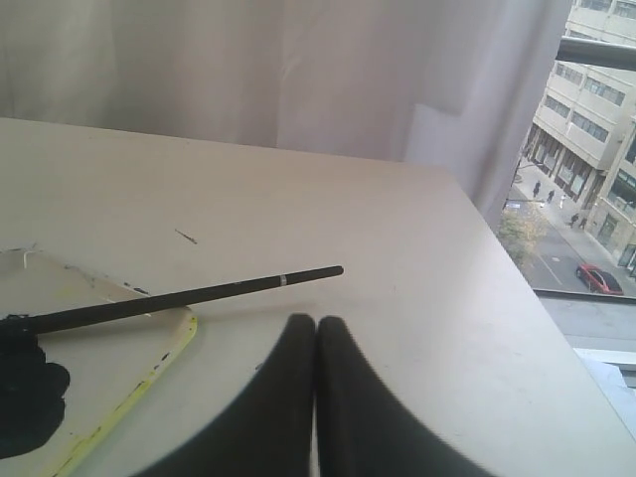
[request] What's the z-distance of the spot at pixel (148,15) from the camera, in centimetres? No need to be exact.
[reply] 71 centimetres
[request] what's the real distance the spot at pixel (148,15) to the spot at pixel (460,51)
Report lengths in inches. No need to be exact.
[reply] 18 inches
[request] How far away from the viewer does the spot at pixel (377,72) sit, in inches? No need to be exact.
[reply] 29 inches
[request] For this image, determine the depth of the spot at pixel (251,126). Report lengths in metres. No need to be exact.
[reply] 0.79 metres
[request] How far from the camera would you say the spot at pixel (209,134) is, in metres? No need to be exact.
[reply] 0.80 metres
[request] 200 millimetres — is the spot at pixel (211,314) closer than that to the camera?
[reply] No
